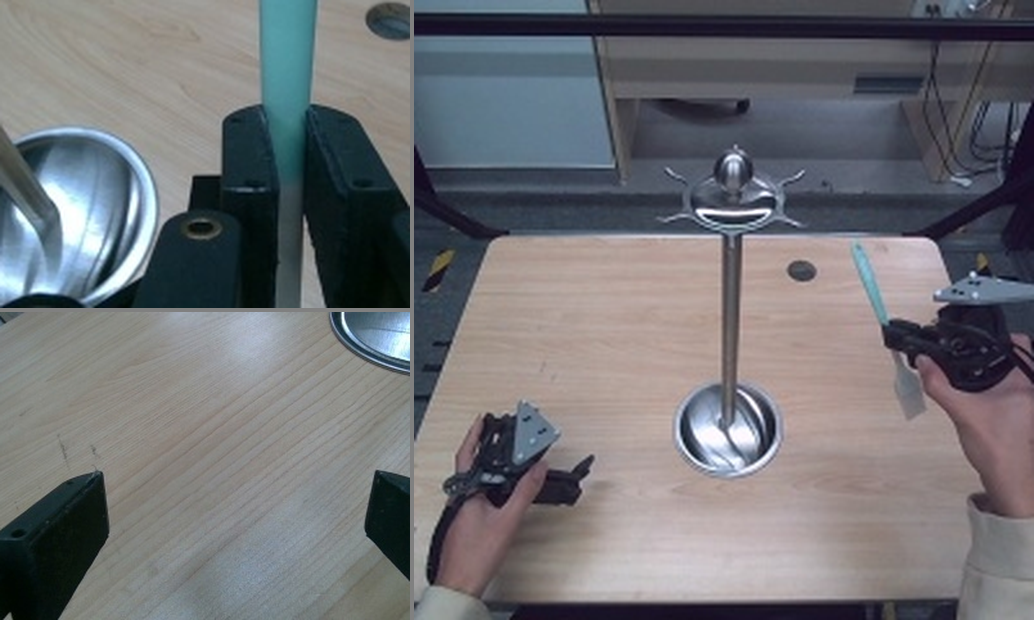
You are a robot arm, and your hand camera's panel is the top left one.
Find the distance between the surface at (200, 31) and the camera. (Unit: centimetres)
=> 43.4 centimetres.
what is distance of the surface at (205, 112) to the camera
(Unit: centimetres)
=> 38.4 centimetres.
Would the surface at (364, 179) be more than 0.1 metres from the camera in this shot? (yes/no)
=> No.
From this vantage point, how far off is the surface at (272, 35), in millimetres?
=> 88 millimetres.
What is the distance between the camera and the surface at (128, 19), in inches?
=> 17.8 inches.
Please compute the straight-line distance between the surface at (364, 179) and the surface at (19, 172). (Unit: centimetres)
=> 24.9 centimetres.
